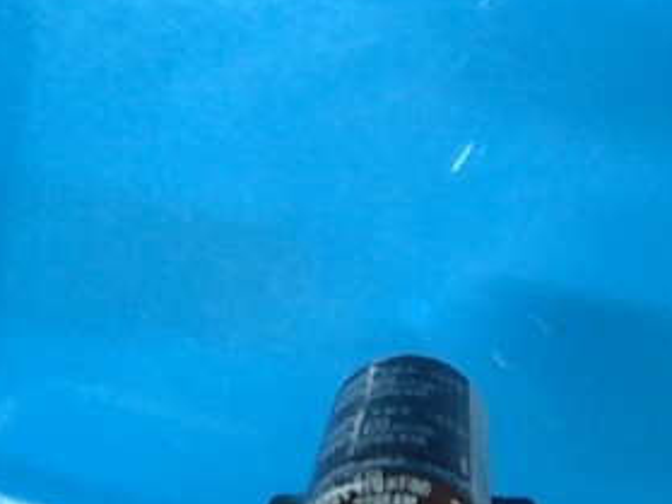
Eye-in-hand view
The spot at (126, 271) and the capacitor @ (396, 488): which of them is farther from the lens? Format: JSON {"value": "spot at (126, 271)"}
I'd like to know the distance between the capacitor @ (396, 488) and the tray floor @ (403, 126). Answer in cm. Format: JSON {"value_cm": 12.1}
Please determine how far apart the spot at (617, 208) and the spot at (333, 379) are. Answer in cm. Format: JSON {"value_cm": 9.1}
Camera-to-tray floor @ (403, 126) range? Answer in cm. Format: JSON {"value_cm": 23.6}
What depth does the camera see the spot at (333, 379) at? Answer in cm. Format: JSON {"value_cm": 26.1}
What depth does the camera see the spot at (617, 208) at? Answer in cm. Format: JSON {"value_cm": 23.1}
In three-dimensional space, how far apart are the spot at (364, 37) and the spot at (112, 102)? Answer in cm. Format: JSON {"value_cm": 6.9}
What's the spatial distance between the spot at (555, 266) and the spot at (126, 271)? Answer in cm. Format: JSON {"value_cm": 11.6}
